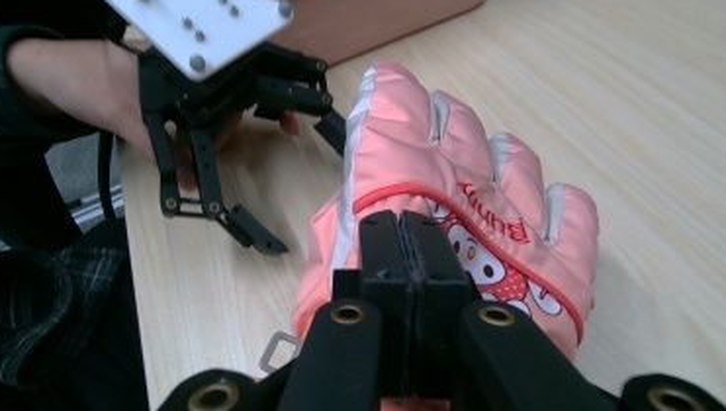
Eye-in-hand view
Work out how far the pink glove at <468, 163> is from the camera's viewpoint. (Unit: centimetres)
The pink glove at <468, 163> has a depth from the camera of 16.3 cm.
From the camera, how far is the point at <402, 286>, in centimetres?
The camera sees the point at <402, 286> at a depth of 7.6 cm.
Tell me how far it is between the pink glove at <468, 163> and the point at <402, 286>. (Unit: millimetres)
The point at <402, 286> lies at a distance from the pink glove at <468, 163> of about 98 mm.
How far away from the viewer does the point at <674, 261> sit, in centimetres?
From the lens, the point at <674, 261> is about 22.0 cm away.
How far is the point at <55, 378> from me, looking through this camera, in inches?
The point at <55, 378> appears at a camera distance of 12.0 in.
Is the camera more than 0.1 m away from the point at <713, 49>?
yep
